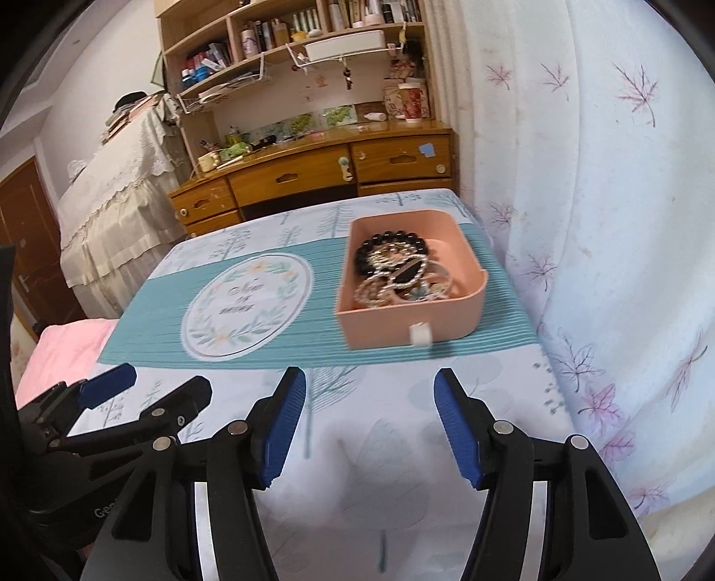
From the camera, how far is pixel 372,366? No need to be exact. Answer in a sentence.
That's 0.23 m.

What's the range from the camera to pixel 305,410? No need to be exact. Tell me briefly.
Roughly 0.21 m.

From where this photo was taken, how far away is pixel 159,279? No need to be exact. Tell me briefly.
Roughly 0.45 m.

